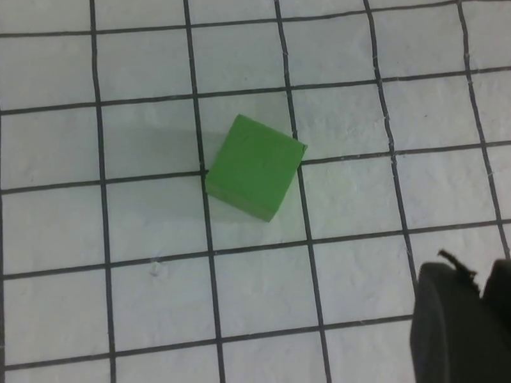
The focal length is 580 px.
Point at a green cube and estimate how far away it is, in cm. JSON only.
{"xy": [256, 164], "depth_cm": 25.5}
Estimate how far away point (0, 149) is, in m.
0.280
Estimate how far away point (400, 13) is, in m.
0.321
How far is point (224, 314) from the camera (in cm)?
26.9
